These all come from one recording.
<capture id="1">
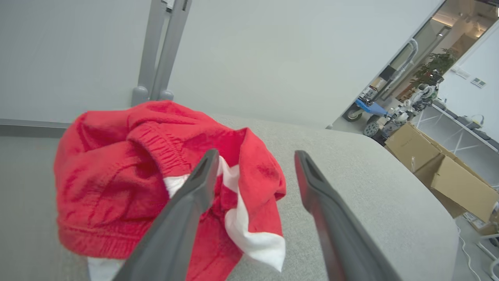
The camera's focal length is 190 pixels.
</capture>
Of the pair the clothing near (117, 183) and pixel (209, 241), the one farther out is pixel (209, 241).
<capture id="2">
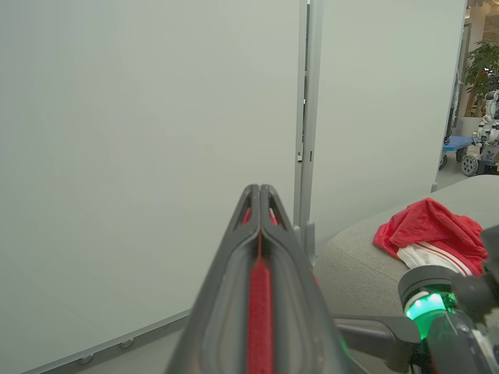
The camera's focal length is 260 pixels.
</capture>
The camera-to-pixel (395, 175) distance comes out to 114.8 cm.
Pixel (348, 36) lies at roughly 79.4 cm from the camera.
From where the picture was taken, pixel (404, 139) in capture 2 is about 110.9 cm away.
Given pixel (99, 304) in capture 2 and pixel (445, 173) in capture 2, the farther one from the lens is pixel (445, 173) in capture 2.
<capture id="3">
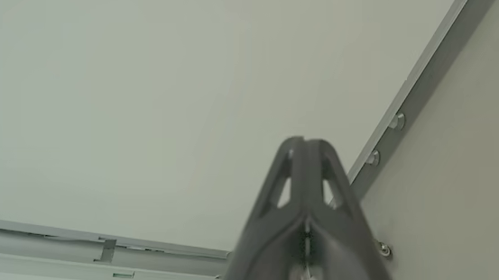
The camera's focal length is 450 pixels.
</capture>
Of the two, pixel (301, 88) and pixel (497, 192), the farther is pixel (301, 88).
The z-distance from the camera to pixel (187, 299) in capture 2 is 73.8 cm.
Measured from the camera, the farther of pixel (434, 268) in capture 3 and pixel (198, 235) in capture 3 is pixel (198, 235) in capture 3.
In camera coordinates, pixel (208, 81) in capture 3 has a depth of 71.5 cm.
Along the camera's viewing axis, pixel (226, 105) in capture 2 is 64.7 cm out.
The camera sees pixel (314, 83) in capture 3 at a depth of 72.8 cm.
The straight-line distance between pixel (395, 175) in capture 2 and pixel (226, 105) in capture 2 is 90.2 cm.
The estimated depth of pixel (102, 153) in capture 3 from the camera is 79.2 cm.
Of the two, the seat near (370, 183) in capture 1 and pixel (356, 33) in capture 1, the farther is pixel (356, 33) in capture 1.
